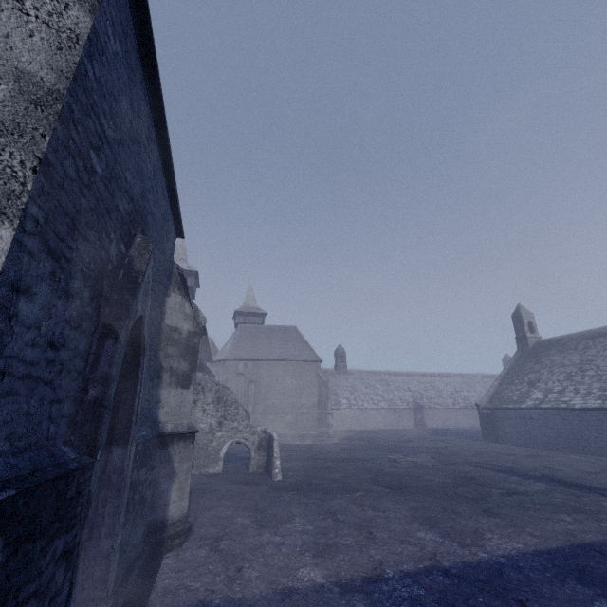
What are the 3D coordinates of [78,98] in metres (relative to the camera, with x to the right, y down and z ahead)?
(-2.01, -1.84, 2.71)

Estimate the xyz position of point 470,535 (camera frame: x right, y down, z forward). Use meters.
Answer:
(3.99, 5.53, 7.24)

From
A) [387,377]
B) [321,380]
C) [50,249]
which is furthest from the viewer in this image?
[387,377]

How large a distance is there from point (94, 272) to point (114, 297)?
624 mm

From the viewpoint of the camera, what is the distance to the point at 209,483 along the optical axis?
40.4 ft

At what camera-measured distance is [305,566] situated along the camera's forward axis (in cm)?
583

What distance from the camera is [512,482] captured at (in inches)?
487

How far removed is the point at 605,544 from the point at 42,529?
10.4 m

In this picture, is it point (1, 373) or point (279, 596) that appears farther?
point (279, 596)

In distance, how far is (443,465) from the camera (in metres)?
16.1

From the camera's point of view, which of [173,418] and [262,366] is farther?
[262,366]

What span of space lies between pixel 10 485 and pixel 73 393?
128 cm

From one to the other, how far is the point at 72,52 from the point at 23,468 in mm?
2665

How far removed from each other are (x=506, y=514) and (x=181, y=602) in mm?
8735

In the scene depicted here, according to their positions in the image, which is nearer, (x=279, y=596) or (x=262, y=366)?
(x=279, y=596)

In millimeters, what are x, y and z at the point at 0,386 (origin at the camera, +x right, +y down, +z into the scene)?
(-2051, 562, 2055)

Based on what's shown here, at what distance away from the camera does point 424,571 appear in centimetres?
565

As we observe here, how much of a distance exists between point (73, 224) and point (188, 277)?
27629mm

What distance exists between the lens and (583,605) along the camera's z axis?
4.67m

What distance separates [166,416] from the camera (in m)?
7.09

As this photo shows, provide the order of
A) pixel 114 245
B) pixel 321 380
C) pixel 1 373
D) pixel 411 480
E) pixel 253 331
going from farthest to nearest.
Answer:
pixel 253 331, pixel 321 380, pixel 411 480, pixel 114 245, pixel 1 373

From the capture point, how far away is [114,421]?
4.57 metres

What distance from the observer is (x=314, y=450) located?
21.5 meters
